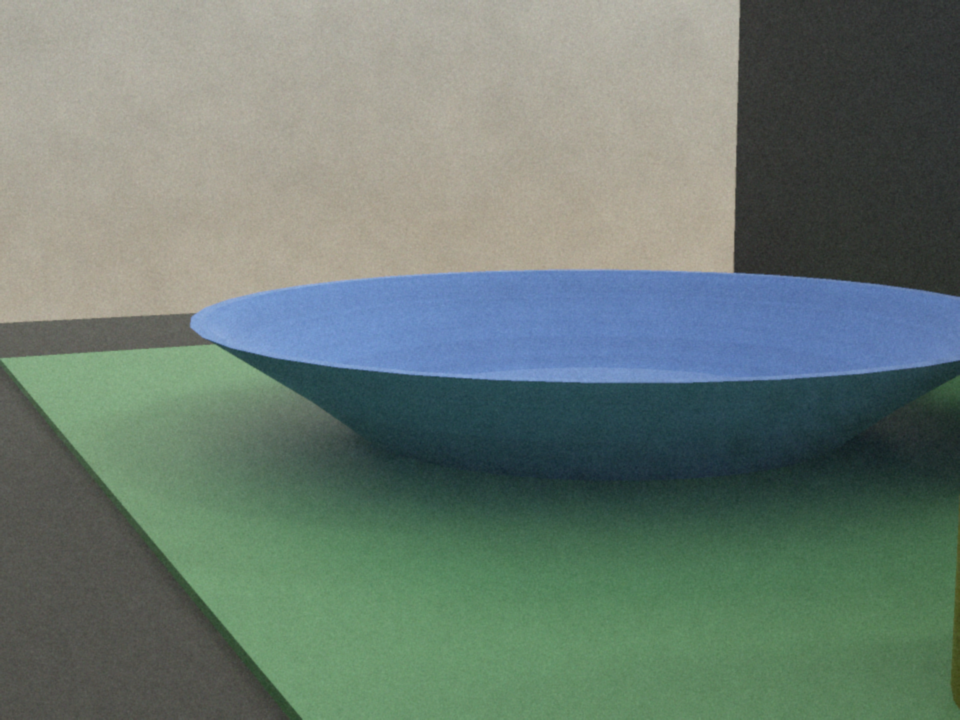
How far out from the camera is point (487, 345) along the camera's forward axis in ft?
1.270

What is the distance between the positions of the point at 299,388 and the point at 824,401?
0.097m

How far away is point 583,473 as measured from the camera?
0.281 meters

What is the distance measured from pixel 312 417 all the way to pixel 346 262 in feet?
1.416

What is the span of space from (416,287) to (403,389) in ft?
0.455

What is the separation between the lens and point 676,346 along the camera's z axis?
0.387 m

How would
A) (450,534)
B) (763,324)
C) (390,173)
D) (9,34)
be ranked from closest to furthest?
(450,534) < (763,324) < (9,34) < (390,173)

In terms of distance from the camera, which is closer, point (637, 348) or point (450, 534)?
point (450, 534)

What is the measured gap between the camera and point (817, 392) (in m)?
0.257

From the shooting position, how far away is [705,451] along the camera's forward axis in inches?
10.80

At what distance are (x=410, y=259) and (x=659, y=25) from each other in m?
0.183

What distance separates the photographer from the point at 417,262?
2.567 feet

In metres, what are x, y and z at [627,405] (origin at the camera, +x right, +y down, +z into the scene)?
(0.024, 0.007, 0.254)

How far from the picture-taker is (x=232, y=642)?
0.660 feet

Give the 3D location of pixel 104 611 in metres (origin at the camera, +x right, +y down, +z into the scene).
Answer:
(-0.053, 0.035, 0.217)

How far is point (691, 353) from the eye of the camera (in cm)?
38.3

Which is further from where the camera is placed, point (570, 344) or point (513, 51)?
point (513, 51)

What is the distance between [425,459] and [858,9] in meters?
0.249

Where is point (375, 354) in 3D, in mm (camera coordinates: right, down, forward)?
(-25, -1, 367)

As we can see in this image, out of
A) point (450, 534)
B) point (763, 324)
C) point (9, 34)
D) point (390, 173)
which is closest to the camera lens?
point (450, 534)

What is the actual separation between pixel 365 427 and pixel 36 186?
461mm

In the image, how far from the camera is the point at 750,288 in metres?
0.397
